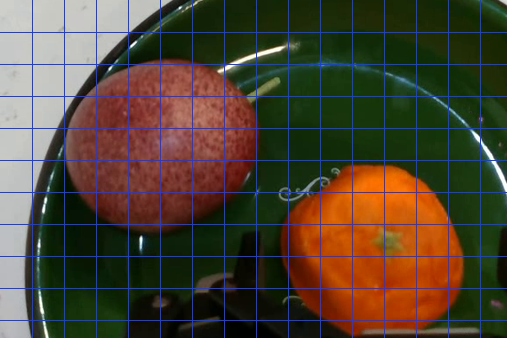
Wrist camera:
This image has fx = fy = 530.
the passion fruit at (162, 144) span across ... 6.6cm
